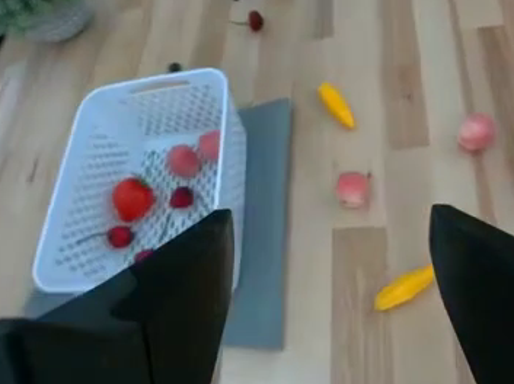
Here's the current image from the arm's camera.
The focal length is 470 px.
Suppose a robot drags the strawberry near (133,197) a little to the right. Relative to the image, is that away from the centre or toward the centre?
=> toward the centre
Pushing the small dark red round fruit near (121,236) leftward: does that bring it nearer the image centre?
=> no
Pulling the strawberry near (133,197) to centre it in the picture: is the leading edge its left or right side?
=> right
